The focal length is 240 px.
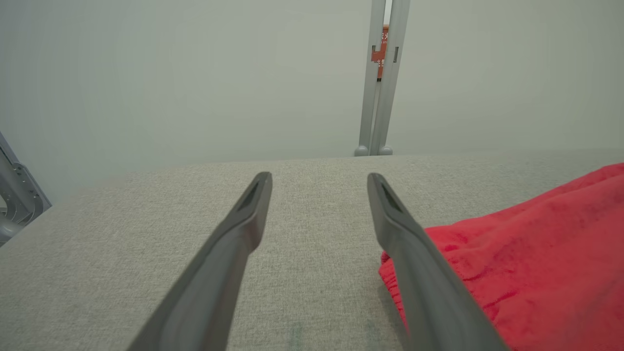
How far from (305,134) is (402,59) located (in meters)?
0.304

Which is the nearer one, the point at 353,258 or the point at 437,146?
the point at 353,258

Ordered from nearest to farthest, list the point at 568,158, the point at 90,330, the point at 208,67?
the point at 90,330 → the point at 568,158 → the point at 208,67

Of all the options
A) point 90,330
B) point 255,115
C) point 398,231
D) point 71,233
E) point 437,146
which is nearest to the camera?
point 398,231

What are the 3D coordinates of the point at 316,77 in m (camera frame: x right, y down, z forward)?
(0.014, -0.220, 0.581)

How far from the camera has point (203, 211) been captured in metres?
0.260

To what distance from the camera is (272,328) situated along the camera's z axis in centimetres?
15.6

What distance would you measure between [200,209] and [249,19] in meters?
0.444

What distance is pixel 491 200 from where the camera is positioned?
0.264 metres

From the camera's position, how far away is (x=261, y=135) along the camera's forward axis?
649 mm

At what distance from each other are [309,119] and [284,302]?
515 mm

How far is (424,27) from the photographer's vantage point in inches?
20.79

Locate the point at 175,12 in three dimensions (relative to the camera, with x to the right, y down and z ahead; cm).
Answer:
(-28.9, -33.0, 49.5)

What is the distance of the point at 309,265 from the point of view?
0.644 feet

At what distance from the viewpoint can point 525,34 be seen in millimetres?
539

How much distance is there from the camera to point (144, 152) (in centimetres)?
65.3

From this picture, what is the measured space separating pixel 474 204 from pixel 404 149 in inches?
17.81

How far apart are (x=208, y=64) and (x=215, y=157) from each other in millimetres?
247

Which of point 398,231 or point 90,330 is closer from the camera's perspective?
point 398,231

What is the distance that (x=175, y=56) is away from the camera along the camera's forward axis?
21.17 inches

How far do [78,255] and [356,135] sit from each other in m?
0.597

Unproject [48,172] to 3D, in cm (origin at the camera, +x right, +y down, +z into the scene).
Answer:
(-77.3, 1.7, 66.4)

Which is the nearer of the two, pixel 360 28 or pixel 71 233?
pixel 71 233
